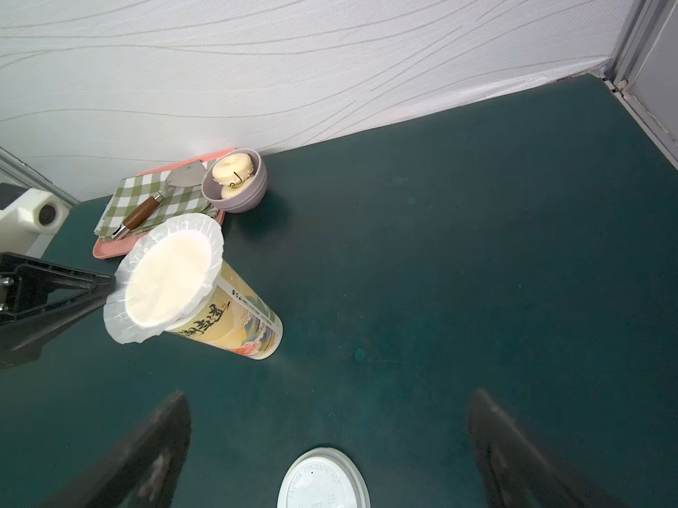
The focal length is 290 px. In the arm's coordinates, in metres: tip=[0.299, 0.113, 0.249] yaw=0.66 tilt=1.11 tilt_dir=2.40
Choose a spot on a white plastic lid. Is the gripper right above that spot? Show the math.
White plastic lid: pixel (325, 482)
Going straight down, the gripper lands at: (395, 452)
Offset right in the picture ≈ -0.070 m
Offset up in the picture ≈ -0.024 m
Picture right, in the arm's axes = (cos(yaw), sin(yaw)) = (cos(0.66), sin(0.66)) = (0.790, 0.613)
Picture up, in the arm's axes = (-sin(yaw), cos(yaw)) = (-0.613, 0.790)
Move = offset right · picture right + offset up · picture up = -0.070 · (0.790, 0.613) + (-0.024) · (-0.613, 0.790) = (-0.041, -0.062) m
Goal = tip + move = (0.299, 0.113) + (-0.041, -0.062) = (0.258, 0.051) m
Distance to move = √((-0.041)² + (-0.062)²) = 0.074 m
Lined up (within 0.02 m)? 0.074 ≥ 0.02, so no
